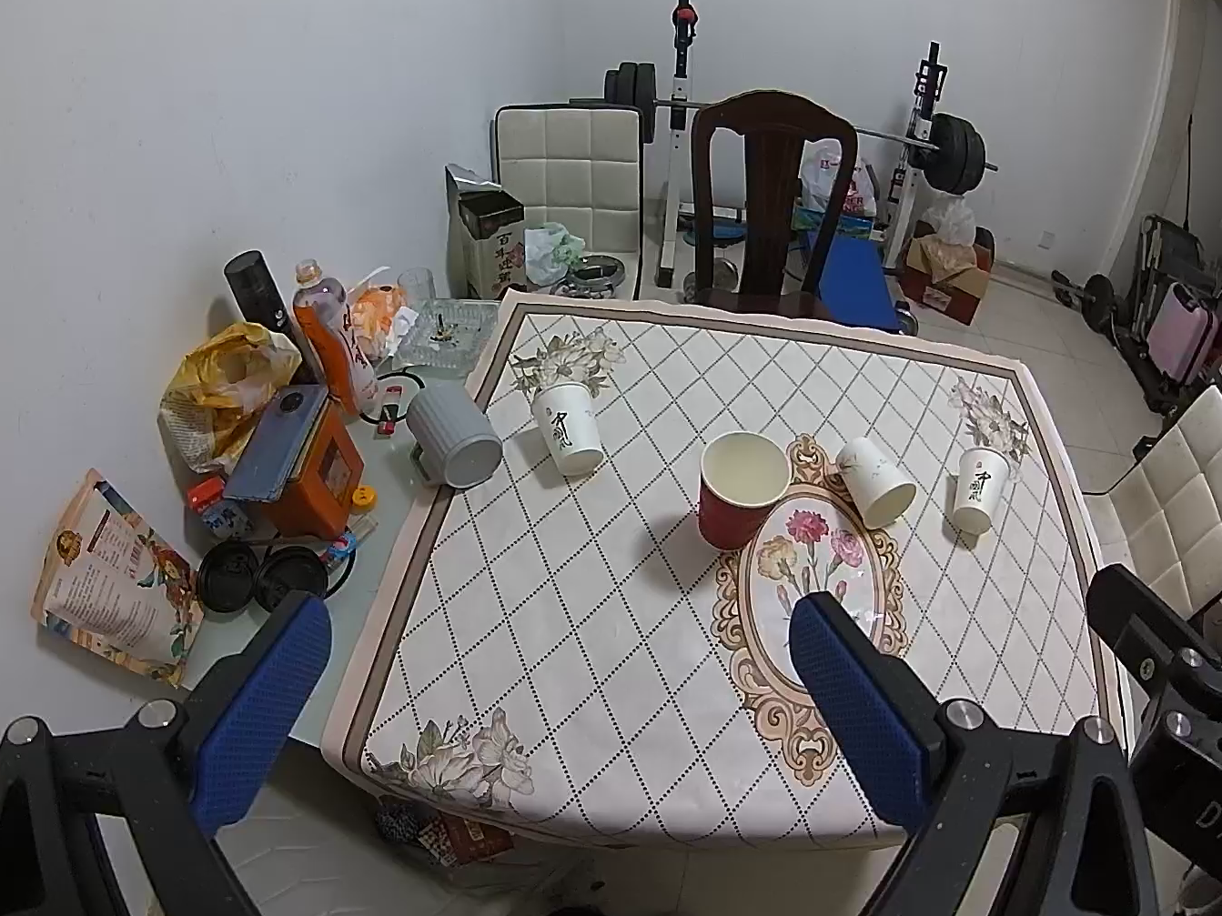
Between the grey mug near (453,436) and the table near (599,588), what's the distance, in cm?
21.7 cm
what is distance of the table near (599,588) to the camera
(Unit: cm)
53.3 cm
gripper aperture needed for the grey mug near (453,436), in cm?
8.3 cm
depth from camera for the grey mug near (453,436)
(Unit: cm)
58.1 cm
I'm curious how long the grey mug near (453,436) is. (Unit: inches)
4.9 in
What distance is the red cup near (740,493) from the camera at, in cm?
48.7 cm
